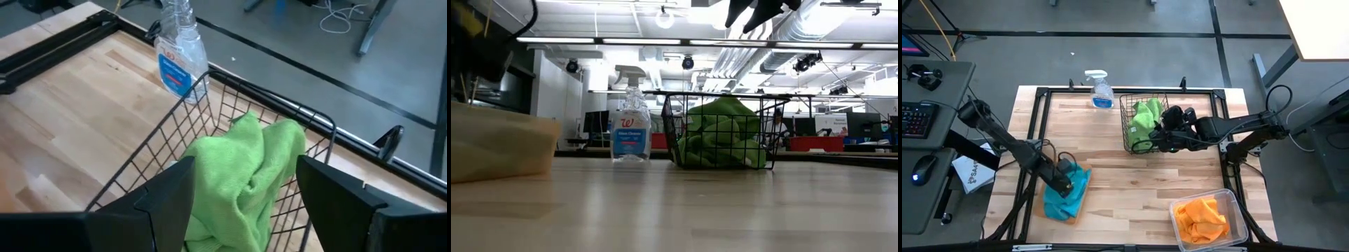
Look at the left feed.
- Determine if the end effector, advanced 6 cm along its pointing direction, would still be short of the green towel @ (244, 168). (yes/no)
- yes
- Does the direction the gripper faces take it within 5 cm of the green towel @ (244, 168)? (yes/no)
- no
